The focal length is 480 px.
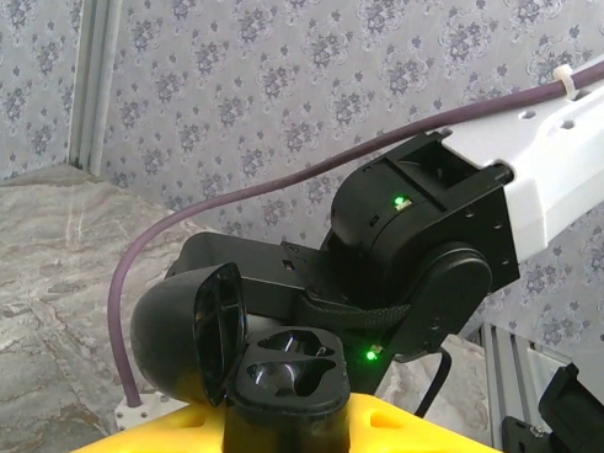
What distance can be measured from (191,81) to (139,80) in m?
0.10

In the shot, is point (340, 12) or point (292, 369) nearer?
point (292, 369)

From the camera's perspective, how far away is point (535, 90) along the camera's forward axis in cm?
24.4

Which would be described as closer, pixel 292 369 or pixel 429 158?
pixel 292 369

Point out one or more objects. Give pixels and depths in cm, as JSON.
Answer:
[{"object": "black charging case", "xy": [284, 435], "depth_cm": 7.1}]

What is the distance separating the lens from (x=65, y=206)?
665 millimetres

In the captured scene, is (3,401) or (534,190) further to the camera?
(3,401)

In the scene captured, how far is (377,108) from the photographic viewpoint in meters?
0.70

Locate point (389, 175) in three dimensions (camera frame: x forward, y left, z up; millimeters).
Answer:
(239, -42, 25)

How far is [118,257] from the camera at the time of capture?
0.59m

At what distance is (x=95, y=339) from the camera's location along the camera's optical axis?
459mm

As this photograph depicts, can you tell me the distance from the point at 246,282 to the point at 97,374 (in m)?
0.29

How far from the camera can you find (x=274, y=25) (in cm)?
70.5

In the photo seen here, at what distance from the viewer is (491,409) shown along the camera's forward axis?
0.56 meters

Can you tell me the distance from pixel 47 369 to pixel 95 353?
45 mm

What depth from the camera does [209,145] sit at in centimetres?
79.2

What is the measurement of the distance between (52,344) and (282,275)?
32.2cm

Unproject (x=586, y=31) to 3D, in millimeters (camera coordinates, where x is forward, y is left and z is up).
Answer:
(606, -343, 236)
